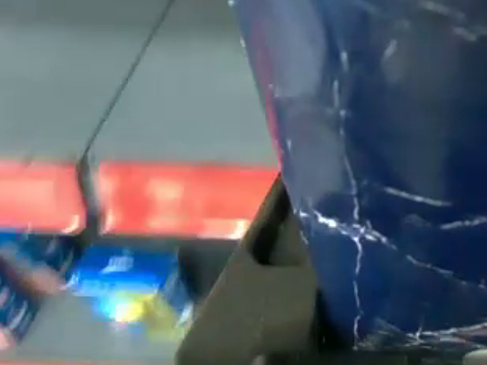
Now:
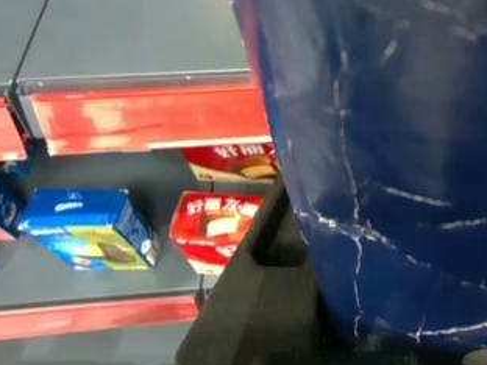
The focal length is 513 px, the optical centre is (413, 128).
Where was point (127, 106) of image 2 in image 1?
[186, 188]
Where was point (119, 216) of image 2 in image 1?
[164, 282]
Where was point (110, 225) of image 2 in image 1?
[154, 289]
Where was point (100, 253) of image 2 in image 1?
[140, 315]
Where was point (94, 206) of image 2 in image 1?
[143, 267]
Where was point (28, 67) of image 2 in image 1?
[101, 141]
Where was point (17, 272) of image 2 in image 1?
[59, 327]
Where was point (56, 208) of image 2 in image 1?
[107, 267]
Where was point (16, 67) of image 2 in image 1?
[90, 140]
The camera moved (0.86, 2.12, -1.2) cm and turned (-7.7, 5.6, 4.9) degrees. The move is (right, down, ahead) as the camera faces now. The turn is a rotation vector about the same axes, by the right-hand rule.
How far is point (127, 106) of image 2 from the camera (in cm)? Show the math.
Match in image 1: (186, 188)
Lens distortion: small
Corrected for the turn = (186, 188) rotated by (7.7, -5.6, -4.9) degrees = (129, 142)
Parallax in y = 142 - 106 = 36 px
Pixels from centre = 142 - 128 = 14 px
Depth = (focal length * move down - pixels from centre * move ahead) / parallax = (513 * 2.12 - 14 * (-1.2)) / 36 = (1087.56 - (-16.8)) / 36 = 1104.36 / 36 = 30.7 cm
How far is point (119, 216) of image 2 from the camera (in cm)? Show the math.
Match in image 1: (164, 282)
Lens distortion: small
Corrected for the turn = (164, 282) rotated by (7.7, -5.6, -4.9) degrees = (120, 238)
Parallax in y = 238 - 216 = 22 px
Pixels from centre = 238 - 128 = 110 px
Depth = (focal length * move down - pixels from centre * move ahead) / parallax = (513 * 2.12 - 110 * (-1.2)) / 22 = (1087.56 - (-132)) / 22 = 1219.56 / 22 = 55.4 cm
